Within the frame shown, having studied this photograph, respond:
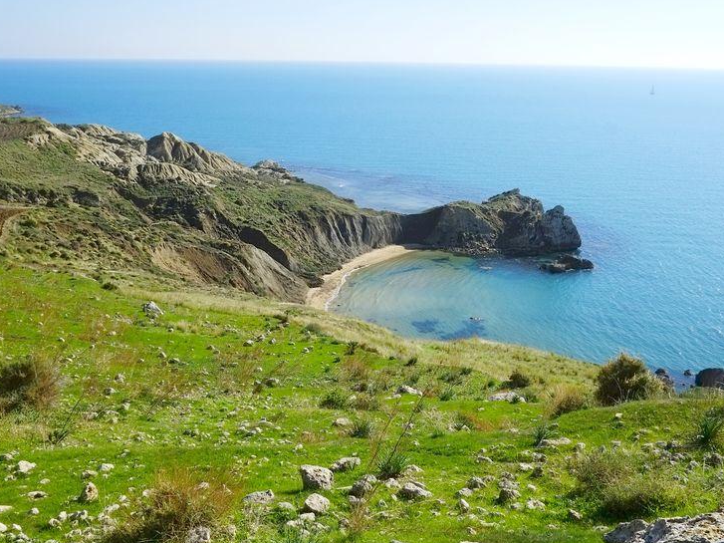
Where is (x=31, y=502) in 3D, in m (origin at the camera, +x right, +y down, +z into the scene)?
(-6.13, 4.29, 10.44)

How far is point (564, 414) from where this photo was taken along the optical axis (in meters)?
18.6

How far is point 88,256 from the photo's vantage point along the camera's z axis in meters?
50.2

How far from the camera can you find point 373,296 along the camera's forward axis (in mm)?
79782

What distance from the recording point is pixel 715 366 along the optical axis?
59.4 metres

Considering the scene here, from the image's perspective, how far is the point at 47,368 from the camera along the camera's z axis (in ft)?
56.5

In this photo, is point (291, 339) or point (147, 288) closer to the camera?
point (291, 339)

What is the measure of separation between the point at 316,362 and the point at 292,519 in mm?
17997

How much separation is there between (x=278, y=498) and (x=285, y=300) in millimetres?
62287

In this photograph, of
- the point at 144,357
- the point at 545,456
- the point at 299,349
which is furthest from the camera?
the point at 299,349

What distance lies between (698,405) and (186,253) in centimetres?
5809

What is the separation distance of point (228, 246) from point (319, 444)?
2338 inches

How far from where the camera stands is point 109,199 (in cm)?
6976

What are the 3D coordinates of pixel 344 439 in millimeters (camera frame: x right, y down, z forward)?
(-505, 4806, 15849)

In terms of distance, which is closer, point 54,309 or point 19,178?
point 54,309

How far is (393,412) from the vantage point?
19231mm

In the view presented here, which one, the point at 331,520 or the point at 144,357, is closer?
the point at 331,520

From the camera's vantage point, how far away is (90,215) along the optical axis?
60.1m

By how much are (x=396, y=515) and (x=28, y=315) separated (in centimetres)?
2239

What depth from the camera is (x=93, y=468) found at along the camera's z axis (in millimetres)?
12140

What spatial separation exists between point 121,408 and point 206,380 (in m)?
5.22

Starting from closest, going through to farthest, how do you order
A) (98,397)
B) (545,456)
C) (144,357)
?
(545,456)
(98,397)
(144,357)

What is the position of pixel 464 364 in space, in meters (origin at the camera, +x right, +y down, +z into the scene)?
(6.24, 5.63, 33.51)
